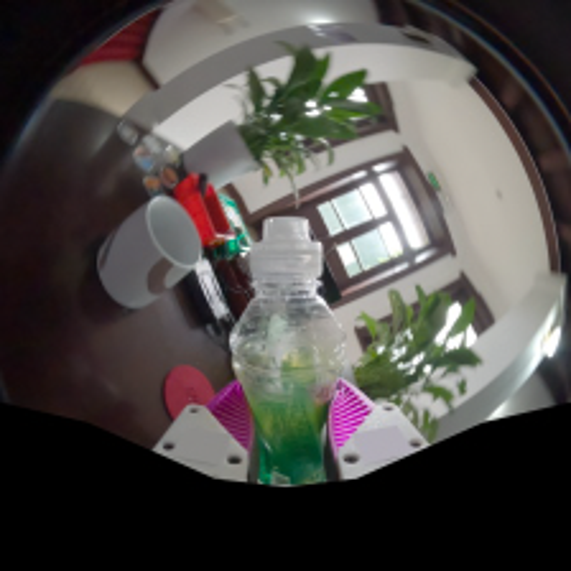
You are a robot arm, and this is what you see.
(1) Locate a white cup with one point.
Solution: (174,230)
